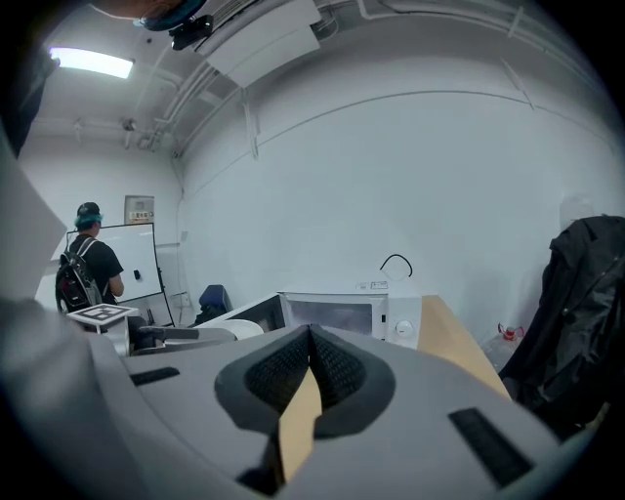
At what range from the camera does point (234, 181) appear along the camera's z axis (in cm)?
123.7

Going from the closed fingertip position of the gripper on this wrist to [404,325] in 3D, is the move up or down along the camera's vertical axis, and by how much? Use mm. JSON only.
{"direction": "down", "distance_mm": 117}

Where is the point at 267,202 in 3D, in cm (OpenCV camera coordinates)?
(-35.5, -37.3, 109.9)

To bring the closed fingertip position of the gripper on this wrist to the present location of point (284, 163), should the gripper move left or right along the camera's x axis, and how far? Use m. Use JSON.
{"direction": "left", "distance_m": 0.202}

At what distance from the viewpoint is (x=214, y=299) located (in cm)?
136.2

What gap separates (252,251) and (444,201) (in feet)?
4.611

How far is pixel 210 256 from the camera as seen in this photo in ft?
4.887

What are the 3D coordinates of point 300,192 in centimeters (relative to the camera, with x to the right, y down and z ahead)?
(-8.4, -39.9, 98.3)

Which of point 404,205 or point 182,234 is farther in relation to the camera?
point 182,234

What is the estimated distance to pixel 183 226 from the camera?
176.0 centimetres

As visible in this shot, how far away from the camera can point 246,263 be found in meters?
1.250

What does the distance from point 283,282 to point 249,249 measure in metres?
0.427

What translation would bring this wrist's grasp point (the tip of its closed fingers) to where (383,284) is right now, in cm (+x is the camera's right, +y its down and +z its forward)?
(20.8, 4.5, 28.1)

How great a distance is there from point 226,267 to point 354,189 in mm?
1372

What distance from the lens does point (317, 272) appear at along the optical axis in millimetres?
988

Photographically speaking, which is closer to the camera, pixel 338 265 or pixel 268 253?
pixel 338 265

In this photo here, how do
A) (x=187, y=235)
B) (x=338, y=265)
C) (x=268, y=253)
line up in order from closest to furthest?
(x=338, y=265)
(x=268, y=253)
(x=187, y=235)

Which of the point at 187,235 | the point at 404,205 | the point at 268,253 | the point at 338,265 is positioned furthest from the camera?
the point at 187,235

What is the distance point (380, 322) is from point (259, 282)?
1.082m

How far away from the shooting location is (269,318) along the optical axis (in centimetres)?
41.5

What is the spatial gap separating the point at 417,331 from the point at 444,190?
808 millimetres

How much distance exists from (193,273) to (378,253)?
7.391 feet

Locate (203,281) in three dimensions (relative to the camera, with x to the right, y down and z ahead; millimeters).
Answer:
(-1396, 407, 1621)

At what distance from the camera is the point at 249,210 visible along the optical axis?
1.180 metres

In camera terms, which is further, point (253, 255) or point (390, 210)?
point (253, 255)

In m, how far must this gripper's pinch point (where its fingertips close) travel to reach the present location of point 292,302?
0.391

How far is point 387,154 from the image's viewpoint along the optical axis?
2.413ft
